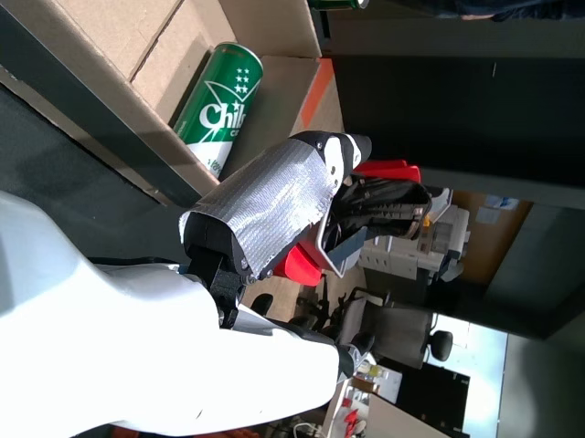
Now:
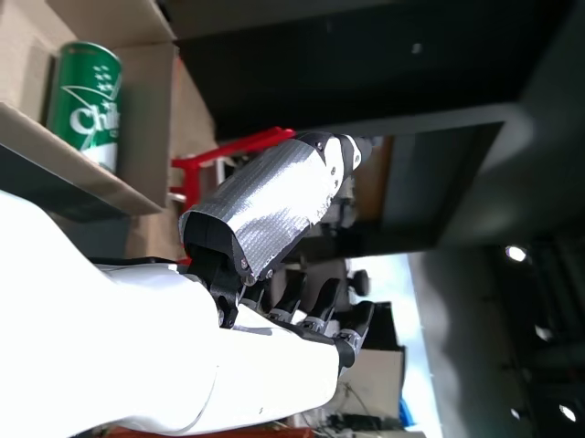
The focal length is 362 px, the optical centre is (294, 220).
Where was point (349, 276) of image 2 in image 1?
[431, 333]
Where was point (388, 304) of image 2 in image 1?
[466, 379]
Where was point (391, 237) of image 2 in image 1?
[494, 309]
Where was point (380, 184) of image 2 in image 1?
[499, 249]
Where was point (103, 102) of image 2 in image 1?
[235, 102]
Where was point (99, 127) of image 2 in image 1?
[222, 124]
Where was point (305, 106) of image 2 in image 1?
[442, 145]
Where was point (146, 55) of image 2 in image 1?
[290, 66]
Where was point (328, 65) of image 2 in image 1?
[480, 110]
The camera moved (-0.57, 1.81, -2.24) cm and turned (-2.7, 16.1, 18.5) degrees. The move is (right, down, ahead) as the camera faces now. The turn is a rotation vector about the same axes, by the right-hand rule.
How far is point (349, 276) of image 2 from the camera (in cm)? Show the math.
Match in image 1: (431, 333)
Lens distortion: small
With the camera's turn undone = (431, 333) rotated by (2.7, -16.1, -18.5) degrees = (347, 278)
Parallax in x = 347 − 349 = -2 px, too small to triangulate
Depth ≈ 305.2 cm
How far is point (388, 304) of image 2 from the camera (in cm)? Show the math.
Match in image 1: (466, 379)
Lens distortion: small
With the camera's turn undone = (466, 379) rotated by (2.7, -16.1, -18.5) degrees = (386, 305)
Parallax in x = 386 − 388 = -2 px, too small to triangulate
Depth ≈ 502.7 cm
